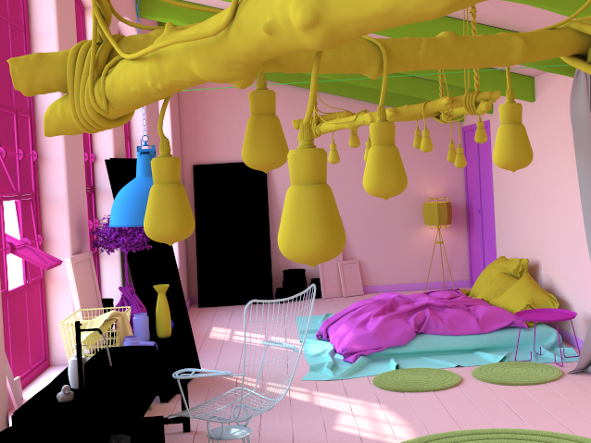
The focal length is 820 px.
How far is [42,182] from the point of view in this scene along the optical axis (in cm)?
579

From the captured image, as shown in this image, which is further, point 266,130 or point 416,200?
point 416,200

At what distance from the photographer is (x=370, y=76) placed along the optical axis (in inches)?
73.3

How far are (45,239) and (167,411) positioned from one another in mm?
2084

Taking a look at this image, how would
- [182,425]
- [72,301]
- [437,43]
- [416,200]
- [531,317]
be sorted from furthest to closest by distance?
[416,200], [531,317], [182,425], [72,301], [437,43]

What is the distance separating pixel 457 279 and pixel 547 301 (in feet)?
14.6

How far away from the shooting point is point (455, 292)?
10.1m

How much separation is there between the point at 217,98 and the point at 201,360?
5215 millimetres

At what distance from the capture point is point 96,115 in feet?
5.59

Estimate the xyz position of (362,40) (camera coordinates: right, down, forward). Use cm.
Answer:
(15, -41, 184)

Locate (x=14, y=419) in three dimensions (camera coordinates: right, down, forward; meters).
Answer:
(-1.45, 1.02, 4.31)

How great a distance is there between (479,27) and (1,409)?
5.14 metres

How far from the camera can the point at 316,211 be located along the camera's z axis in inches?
46.6

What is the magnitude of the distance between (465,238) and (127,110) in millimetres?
11898

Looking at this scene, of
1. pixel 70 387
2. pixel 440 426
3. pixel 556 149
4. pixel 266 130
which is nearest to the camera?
pixel 266 130

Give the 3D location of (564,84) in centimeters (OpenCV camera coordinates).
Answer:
(278, -142, 838)

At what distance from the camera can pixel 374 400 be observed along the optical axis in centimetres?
702

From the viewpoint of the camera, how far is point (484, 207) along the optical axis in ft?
39.4

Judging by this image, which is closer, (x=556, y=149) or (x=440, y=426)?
(x=440, y=426)

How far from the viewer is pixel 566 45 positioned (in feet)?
6.74

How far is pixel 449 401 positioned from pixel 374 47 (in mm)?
5487

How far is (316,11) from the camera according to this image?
1.04m
